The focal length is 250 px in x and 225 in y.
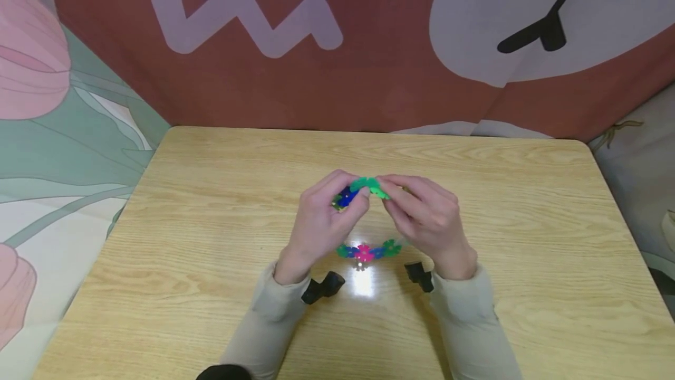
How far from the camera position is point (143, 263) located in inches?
18.74

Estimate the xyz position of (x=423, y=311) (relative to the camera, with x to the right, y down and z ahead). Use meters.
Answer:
(0.145, 0.222, 0.411)

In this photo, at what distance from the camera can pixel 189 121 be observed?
613 mm

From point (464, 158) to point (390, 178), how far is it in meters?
0.348

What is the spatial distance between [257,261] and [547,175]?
612 mm

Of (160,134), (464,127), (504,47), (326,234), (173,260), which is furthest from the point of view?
(160,134)

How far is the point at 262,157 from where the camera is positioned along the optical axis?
1.915ft

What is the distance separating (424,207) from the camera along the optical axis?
0.838 ft

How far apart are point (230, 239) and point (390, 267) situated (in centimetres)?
31.2

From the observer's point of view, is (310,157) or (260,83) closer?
(260,83)

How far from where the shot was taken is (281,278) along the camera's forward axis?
0.924 feet

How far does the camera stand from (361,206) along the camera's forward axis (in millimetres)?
268

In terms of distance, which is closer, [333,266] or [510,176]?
[333,266]

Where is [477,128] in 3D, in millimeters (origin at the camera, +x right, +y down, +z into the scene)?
(317, -152, 556)

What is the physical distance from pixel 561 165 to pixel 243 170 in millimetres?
685

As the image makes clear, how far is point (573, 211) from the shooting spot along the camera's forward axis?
18.75 inches

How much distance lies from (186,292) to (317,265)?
0.785 feet

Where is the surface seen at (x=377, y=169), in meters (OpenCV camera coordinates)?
(0.092, -0.051, 0.545)

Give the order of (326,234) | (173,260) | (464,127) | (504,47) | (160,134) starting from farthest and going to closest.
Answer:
(160,134), (464,127), (173,260), (504,47), (326,234)

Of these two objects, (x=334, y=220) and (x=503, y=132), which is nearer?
(x=334, y=220)

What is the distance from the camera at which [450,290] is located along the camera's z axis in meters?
0.286

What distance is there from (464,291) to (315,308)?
0.802ft

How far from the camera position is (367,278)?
1.453ft
